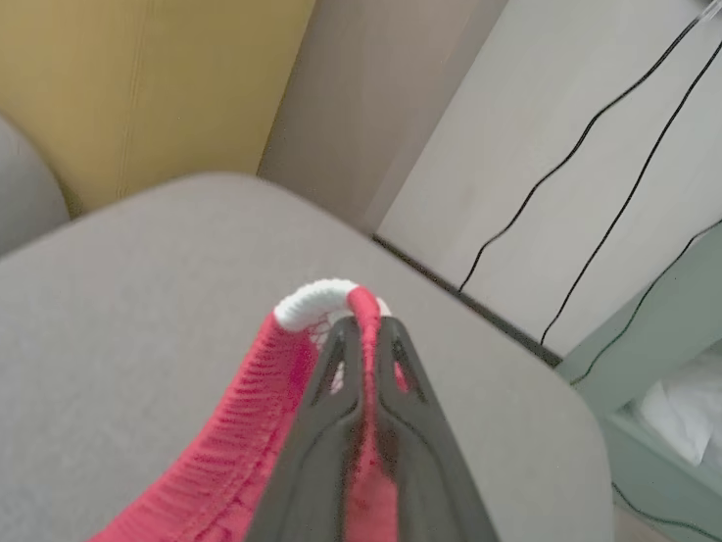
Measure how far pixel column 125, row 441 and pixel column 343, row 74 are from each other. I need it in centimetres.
56.3 centimetres
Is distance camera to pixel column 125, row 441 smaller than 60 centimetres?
Yes
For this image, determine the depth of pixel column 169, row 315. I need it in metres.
0.305 metres
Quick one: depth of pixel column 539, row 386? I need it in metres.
0.432 metres
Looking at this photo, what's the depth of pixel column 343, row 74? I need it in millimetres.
667 millimetres
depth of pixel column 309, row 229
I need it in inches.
16.9 inches
